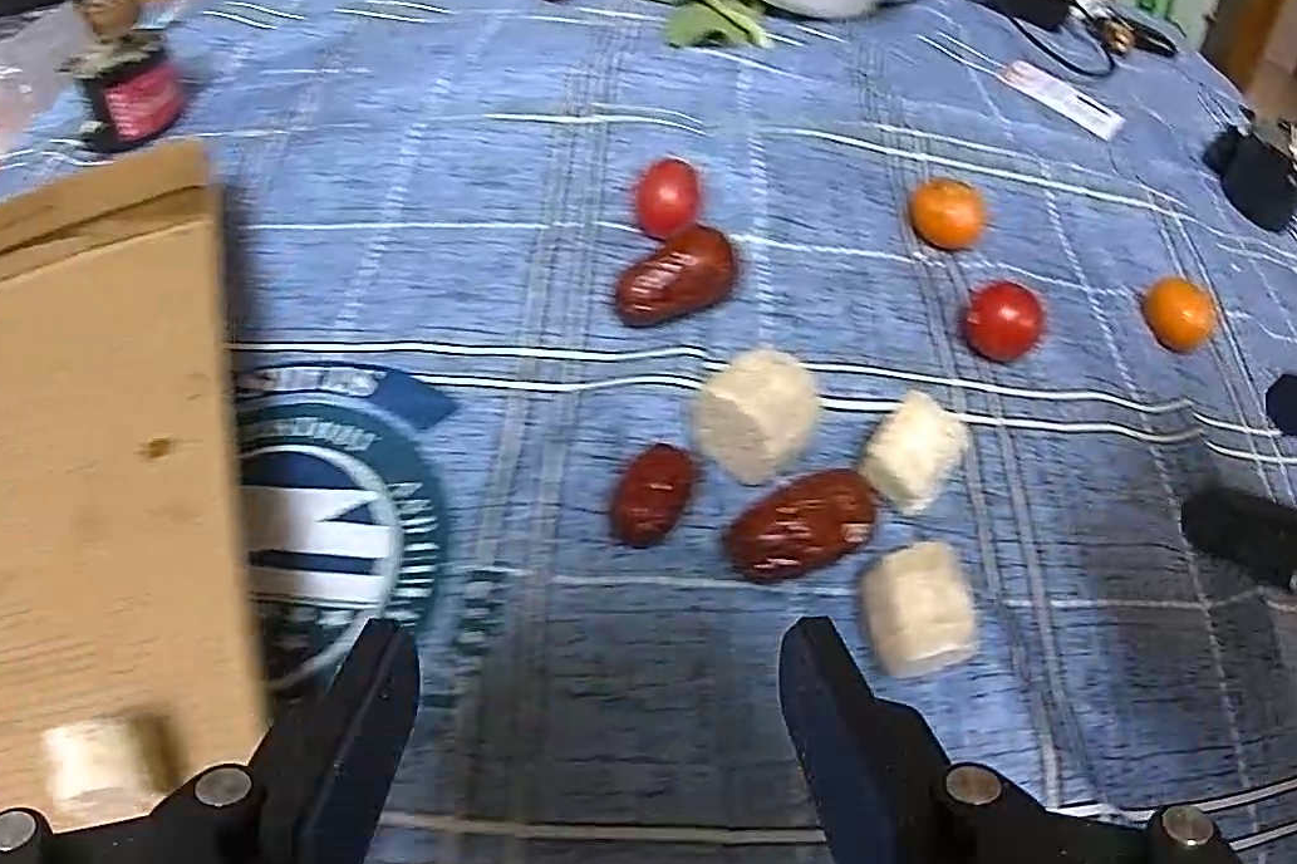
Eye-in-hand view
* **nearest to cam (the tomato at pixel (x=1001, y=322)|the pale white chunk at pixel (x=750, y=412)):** pale white chunk
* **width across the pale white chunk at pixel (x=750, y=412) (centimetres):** 4
